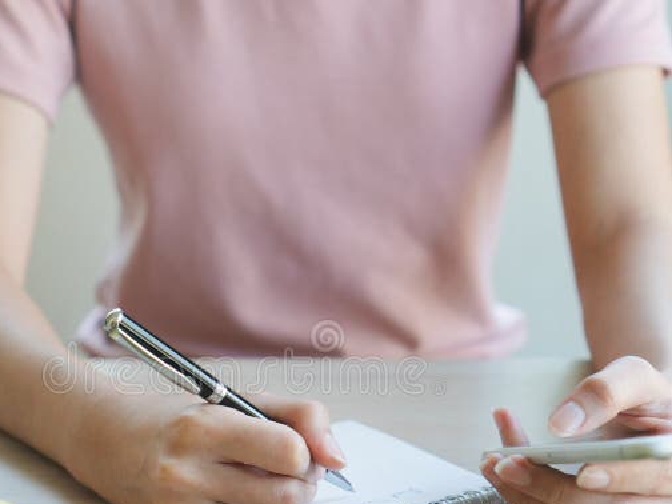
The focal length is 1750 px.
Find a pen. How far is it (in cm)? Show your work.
Location: (188, 374)
Opposite edges: (106, 318), (354, 488)
Apparent size = sqrt((354 - 106)**2 + (488 - 318)**2) = 301 px
Physical size ~ 12.8 cm
Depth = focal length * physical size / apparent size = 1750 * 12.8 / 301 = 74.4 cm
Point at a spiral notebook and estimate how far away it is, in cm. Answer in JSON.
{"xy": [392, 500], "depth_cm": 73.8}
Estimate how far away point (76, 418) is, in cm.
80.0
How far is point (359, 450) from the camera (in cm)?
80.3
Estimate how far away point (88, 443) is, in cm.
78.1
